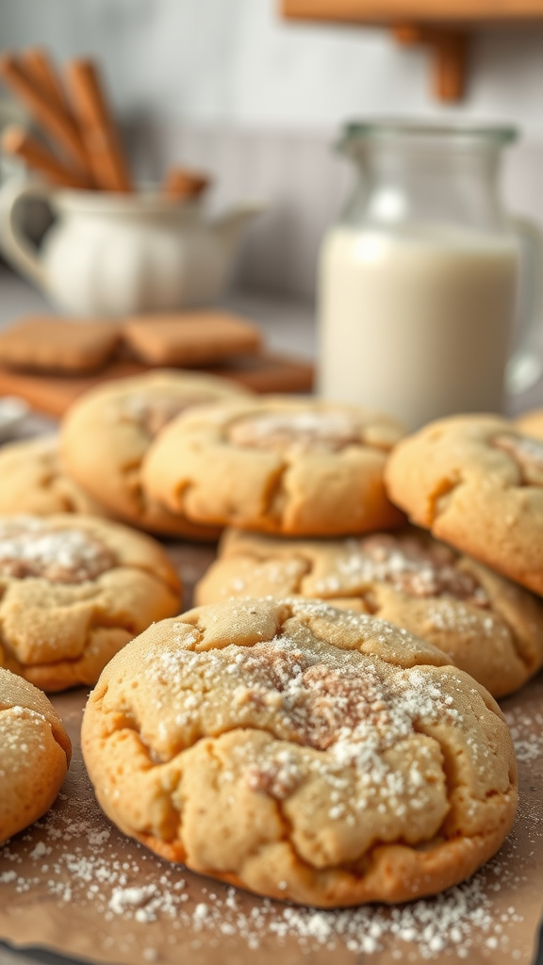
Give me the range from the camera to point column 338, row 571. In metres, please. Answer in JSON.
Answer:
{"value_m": 0.467}
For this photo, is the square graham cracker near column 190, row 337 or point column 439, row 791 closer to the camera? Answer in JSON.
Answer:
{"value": "point column 439, row 791"}
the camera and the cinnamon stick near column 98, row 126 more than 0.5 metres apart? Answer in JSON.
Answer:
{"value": true}
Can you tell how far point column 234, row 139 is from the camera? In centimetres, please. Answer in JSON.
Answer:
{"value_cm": 94.3}
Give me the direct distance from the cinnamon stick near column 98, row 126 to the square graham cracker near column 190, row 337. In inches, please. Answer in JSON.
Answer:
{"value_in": 6.4}
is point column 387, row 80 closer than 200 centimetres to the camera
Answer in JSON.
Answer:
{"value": true}
